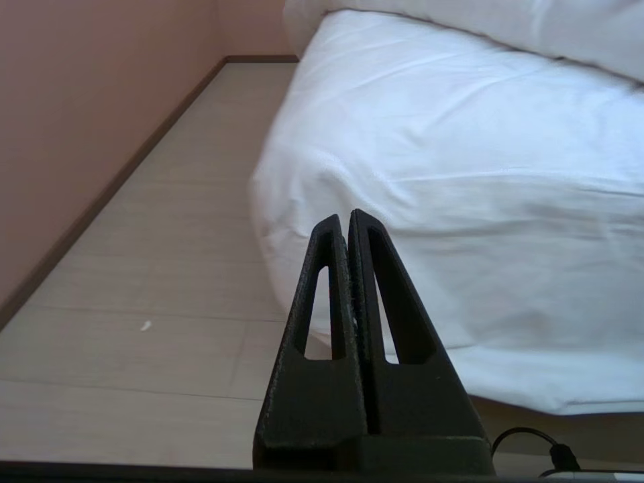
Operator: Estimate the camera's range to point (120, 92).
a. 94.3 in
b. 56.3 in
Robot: b
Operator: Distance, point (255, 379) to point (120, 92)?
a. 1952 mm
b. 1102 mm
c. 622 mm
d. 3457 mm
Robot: b
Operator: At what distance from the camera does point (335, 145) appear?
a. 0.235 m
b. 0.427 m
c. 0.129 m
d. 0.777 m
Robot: b
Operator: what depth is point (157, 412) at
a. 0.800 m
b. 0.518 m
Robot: a
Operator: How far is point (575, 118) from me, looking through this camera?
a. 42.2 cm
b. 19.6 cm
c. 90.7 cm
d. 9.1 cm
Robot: a
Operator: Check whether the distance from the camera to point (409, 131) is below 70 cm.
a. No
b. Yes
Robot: b
